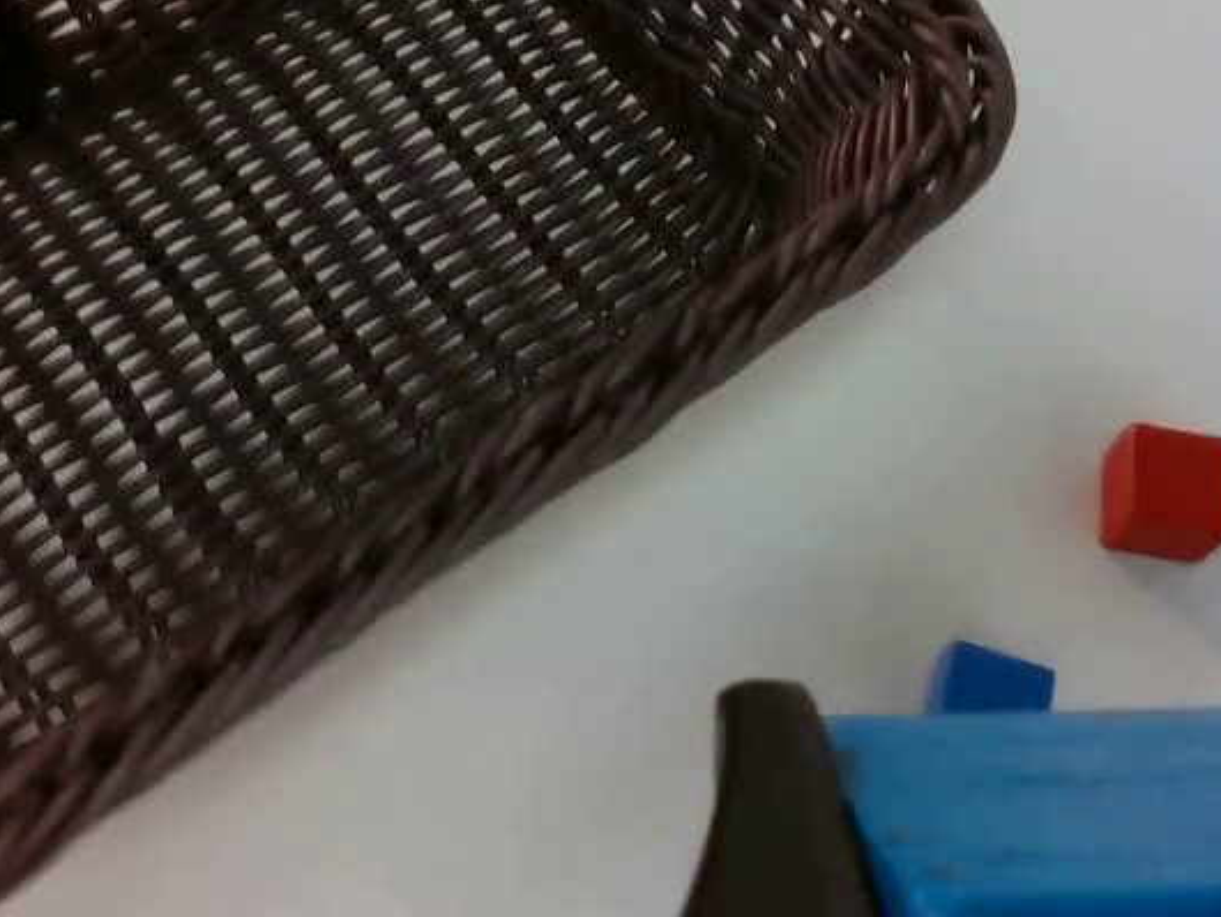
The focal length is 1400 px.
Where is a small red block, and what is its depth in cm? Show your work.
Location: (1164, 478)
Edges: (1168, 429), (1168, 558)
Span in the image = 558 − 429 = 129 px
Actual span ≈ 3.9 cm
Distance = focal length × actual span ÷ span in the image = 1400 × 3.9 ÷ 129 = 42.3 cm
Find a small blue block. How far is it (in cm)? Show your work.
Location: (975, 680)
Edges: (934, 677), (1053, 677)
Span in the image = 1053 − 934 = 119 px
Actual span ≈ 3.2 cm
Distance = focal length × actual span ÷ span in the image = 1400 × 3.2 ÷ 119 = 37.6 cm
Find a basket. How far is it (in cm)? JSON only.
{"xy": [330, 169], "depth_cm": 45.7}
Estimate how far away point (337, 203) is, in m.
0.45
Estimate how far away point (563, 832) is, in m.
0.38
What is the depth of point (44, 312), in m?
0.43
